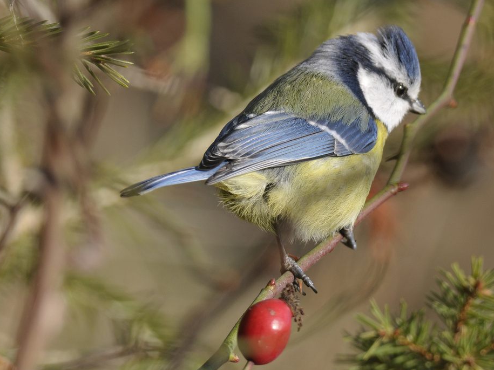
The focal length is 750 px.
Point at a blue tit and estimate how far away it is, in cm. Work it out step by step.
Location: (312, 141)
Endpoints: (234, 211), (414, 48)
Span in the image = √((414 - 234)² + (211 - 48)²) = 243 px
True span ≈ 7.5 cm
Distance from the camera = focal length · true span / span in the image = 750 · 7.5 / 243 = 23.1 cm
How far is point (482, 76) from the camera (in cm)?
23.2
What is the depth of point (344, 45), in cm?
24.4
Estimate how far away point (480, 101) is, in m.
0.232
